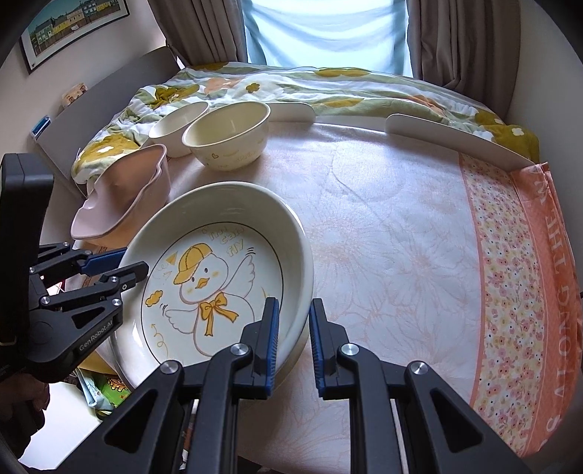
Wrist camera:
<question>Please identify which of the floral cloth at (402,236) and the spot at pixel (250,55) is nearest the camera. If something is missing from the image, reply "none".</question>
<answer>The floral cloth at (402,236)</answer>
